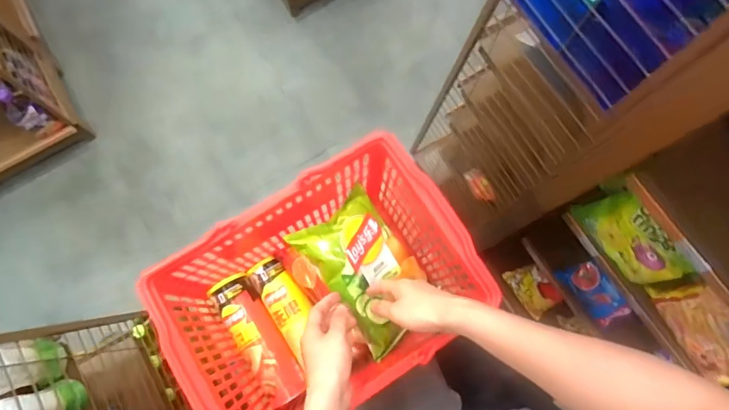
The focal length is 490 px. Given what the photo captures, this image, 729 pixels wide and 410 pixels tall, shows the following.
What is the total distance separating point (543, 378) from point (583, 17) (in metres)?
0.380

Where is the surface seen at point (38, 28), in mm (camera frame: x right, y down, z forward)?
(-1169, -631, 1748)

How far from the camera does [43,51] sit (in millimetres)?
1712

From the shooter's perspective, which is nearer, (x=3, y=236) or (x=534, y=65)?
(x=534, y=65)

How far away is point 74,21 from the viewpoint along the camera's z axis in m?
1.821

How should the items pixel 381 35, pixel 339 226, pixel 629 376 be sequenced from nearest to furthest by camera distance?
pixel 629 376 < pixel 339 226 < pixel 381 35

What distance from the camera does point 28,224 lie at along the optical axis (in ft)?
5.307

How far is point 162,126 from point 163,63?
0.251m

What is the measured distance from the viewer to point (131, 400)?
0.912 m

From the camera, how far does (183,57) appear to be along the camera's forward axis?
5.821 feet

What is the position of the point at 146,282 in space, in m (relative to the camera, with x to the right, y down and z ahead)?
(-0.295, 0.105, 0.658)

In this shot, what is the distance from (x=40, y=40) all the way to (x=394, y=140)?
1.633m

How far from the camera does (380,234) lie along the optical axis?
75.2cm

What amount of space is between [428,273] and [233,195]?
3.240 feet

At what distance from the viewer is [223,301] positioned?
789 millimetres

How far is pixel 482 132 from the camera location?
939 millimetres

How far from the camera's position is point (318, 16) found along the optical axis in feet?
6.174

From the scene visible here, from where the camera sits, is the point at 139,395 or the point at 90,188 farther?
the point at 90,188

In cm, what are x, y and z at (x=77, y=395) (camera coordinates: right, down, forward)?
(-42.7, 28.4, 72.7)

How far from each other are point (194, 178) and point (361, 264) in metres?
1.131

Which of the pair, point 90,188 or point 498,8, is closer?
point 498,8

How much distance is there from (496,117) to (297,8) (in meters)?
1.192

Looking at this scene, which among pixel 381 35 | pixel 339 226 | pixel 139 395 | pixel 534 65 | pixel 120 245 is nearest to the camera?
pixel 534 65
